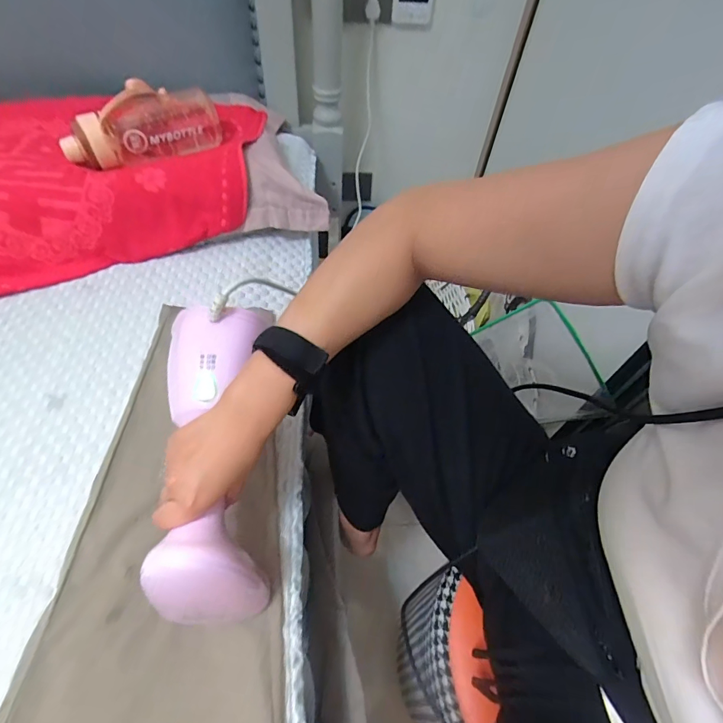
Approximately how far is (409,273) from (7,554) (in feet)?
1.541

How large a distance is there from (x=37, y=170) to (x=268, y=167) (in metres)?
0.316

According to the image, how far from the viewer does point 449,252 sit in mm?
321

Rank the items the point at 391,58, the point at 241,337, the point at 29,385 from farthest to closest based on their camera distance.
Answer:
the point at 391,58, the point at 29,385, the point at 241,337

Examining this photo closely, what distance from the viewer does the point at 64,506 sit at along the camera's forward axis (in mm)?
443

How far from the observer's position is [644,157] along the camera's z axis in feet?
0.703

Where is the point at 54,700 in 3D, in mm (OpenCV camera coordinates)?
(-255, 282, 348)

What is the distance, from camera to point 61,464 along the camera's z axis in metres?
0.469

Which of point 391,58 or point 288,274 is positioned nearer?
point 288,274

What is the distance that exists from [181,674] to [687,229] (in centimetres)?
49.5

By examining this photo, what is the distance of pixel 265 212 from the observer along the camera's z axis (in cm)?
64.6

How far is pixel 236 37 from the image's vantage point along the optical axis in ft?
2.432

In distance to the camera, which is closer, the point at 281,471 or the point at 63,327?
the point at 281,471

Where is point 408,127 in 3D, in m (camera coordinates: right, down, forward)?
(0.117, -0.583, 1.046)

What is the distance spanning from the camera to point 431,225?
1.057 ft

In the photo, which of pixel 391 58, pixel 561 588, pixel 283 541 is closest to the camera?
pixel 561 588

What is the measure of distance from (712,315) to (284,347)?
262 millimetres

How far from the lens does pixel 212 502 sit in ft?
1.109

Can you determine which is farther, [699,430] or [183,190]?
[183,190]

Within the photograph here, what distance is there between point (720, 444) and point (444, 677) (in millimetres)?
426

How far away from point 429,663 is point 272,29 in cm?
101.6

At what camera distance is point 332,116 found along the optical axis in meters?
0.791

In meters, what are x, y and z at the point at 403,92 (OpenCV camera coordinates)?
(0.090, -0.574, 0.894)
